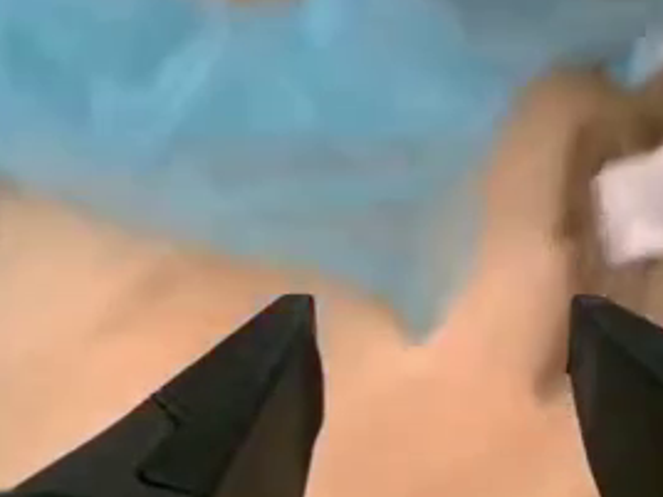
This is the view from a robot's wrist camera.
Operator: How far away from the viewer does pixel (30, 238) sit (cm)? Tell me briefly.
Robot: Looking through the camera, pixel (30, 238) is about 35 cm away.
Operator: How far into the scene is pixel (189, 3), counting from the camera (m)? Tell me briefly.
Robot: In this image, the depth of pixel (189, 3) is roughly 0.28 m.
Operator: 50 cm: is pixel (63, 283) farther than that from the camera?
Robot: no
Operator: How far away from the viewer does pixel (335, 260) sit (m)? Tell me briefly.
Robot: Pixel (335, 260) lies at roughly 0.33 m from the camera.
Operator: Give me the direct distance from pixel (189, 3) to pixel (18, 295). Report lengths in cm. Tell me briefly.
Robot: Straight-line distance, pixel (189, 3) to pixel (18, 295): 15 cm.
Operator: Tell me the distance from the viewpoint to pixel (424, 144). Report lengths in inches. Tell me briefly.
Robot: Relative to the camera, pixel (424, 144) sits at a depth of 12 in.
